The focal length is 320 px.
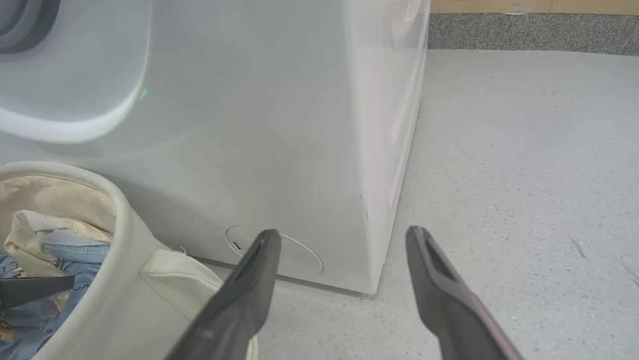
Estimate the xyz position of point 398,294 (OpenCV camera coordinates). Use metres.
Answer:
(0.099, 0.145, 0.392)

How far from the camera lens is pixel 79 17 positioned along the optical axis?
0.216 meters

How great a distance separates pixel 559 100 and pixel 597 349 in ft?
1.573

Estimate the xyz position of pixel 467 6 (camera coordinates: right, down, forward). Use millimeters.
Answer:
(331, -389, 701)

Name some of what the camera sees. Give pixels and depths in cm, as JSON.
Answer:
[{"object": "washing machine", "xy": [253, 122], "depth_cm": 20.5}, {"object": "basket", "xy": [117, 298], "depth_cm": 22.7}]

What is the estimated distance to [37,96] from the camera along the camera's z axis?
0.305 metres

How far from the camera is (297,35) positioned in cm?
15.1

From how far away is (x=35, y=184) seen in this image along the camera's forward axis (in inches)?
14.46

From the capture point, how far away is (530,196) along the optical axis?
1.507 feet

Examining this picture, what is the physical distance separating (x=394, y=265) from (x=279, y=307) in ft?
0.524

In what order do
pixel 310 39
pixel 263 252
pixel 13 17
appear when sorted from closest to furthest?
1. pixel 263 252
2. pixel 310 39
3. pixel 13 17

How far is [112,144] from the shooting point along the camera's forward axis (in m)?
0.283

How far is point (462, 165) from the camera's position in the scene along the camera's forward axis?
1.723ft

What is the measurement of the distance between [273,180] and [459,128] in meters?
0.463

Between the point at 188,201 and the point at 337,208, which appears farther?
the point at 188,201

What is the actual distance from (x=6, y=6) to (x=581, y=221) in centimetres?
63.7

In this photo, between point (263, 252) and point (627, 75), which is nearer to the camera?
point (263, 252)

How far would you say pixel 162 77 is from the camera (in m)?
0.200
